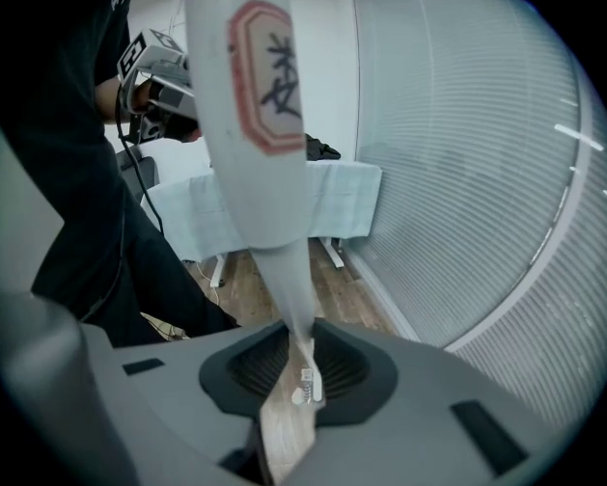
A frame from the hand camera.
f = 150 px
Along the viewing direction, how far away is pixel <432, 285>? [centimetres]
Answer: The camera is 51.7 cm from pixel <432, 285>.
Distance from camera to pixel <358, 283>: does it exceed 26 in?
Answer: yep
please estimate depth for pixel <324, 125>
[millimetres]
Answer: I'd say 903 mm.
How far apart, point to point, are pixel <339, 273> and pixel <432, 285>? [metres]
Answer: About 0.675 m, straight-line.
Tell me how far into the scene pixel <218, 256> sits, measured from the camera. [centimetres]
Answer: About 111.4 cm from the camera.
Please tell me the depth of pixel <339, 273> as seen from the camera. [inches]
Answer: Estimated at 44.0 in.
